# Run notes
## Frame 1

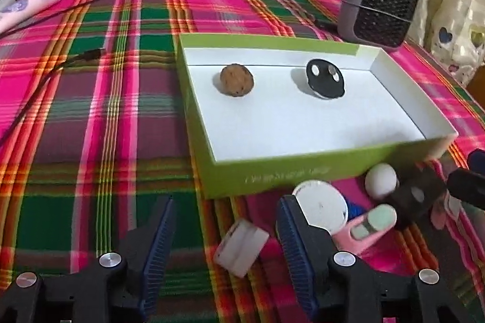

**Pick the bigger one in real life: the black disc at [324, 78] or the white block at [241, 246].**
the black disc

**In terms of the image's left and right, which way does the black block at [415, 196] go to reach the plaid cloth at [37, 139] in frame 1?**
left

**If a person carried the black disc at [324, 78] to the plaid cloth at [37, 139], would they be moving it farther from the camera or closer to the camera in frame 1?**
closer

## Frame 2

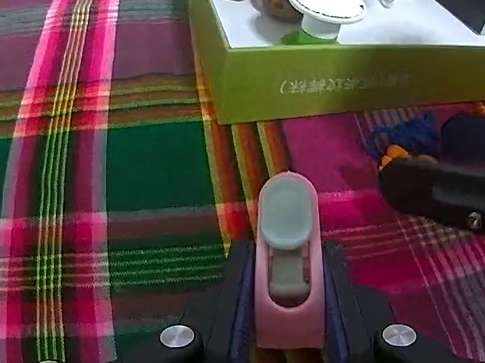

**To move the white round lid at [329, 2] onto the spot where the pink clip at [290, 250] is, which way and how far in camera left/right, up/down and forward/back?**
0.7 inches to the left / 3.4 inches down / 2.3 inches back

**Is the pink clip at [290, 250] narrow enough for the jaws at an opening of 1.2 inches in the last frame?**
yes

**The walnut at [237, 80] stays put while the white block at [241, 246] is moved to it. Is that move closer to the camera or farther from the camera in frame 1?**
farther

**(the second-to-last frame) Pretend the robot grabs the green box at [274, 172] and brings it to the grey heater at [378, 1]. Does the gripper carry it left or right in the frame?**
right

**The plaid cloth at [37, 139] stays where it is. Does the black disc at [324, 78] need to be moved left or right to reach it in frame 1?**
left

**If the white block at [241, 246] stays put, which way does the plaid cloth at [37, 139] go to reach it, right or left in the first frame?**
right

